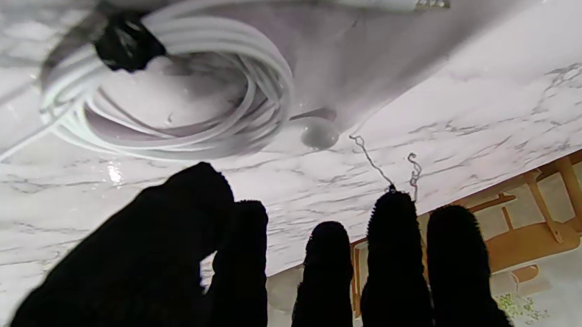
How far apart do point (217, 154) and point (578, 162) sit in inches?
27.58

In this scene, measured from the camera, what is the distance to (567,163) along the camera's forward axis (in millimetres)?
624

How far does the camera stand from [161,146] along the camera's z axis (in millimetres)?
129

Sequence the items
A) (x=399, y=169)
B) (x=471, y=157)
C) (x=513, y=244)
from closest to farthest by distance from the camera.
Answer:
(x=399, y=169) → (x=471, y=157) → (x=513, y=244)

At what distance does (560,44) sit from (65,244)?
0.835ft

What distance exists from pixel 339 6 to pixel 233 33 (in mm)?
29

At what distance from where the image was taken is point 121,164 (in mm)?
144

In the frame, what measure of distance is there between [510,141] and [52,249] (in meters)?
0.306

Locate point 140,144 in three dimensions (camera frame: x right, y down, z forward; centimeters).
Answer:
(-4.7, -0.6, 12.4)

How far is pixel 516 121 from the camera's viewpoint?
9.07 inches

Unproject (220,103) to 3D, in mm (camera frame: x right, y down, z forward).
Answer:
(-22, -19, 124)

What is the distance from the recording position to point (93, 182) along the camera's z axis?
0.150 metres

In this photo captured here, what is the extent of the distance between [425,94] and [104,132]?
12.1 centimetres

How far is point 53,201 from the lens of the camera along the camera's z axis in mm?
156

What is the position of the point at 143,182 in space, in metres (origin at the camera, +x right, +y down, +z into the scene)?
(-0.061, 0.008, 0.163)

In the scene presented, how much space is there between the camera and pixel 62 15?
0.264 ft

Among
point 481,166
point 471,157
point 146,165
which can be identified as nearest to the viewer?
point 146,165

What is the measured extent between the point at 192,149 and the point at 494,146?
0.743 feet

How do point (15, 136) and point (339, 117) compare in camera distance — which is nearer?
point (15, 136)

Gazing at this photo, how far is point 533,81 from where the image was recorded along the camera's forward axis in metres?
0.178

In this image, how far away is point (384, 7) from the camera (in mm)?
103

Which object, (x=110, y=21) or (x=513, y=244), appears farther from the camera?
(x=513, y=244)

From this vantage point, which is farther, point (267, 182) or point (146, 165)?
point (267, 182)
